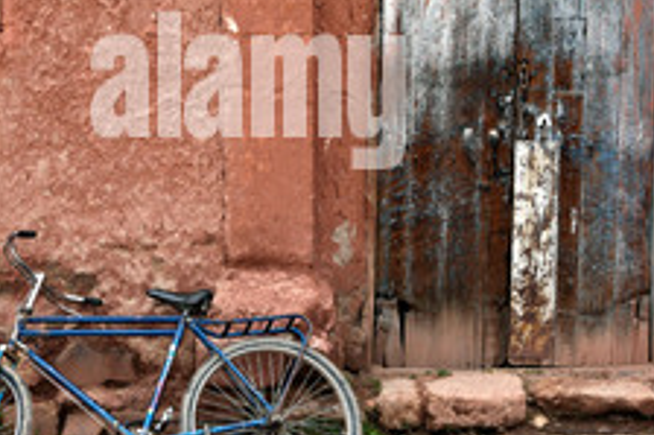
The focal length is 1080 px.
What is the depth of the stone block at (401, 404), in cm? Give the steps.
Opposite edges: (399, 376), (399, 431)
True size: about 23.2 cm
Size in pixels = 431 - 376 = 55 px
Depth = focal length * true size / size in pixels = 1080 * 23.2 / 55 = 455.6 cm
